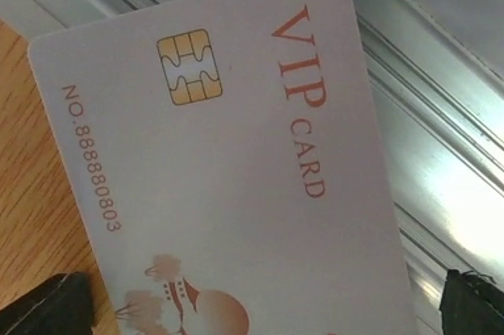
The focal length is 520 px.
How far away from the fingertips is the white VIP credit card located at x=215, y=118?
About 0.036 metres.
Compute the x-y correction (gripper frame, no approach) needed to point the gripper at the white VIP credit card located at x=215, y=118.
Left: 0.008 metres; up: 0.035 metres.
